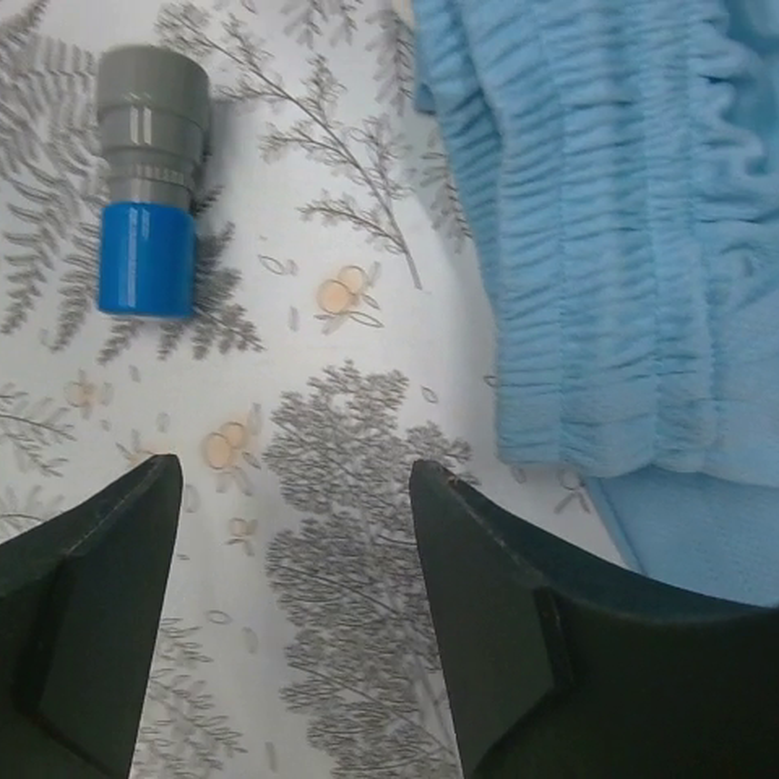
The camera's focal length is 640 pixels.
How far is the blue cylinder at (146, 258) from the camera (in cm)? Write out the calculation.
Real size ≈ 3.1 cm
Endpoints: (145, 315), (148, 203)
Size in the image = √((148 - 145)² + (315 - 203)²) = 112 px
Depth = focal length × real size / size in the image = 640 × 3.1 / 112 = 17.7 cm
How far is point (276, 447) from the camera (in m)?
0.197
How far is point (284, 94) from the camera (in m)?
0.196
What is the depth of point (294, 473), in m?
0.196
